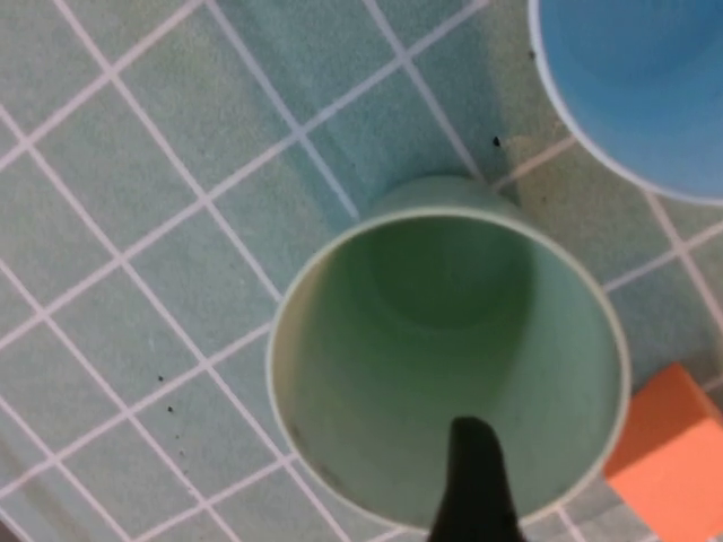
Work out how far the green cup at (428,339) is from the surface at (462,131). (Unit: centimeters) 6.7cm
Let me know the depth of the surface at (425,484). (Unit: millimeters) 173mm
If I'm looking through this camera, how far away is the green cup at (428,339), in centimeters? 22.1cm
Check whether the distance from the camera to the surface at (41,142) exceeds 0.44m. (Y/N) N
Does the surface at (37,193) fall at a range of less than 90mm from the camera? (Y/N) N
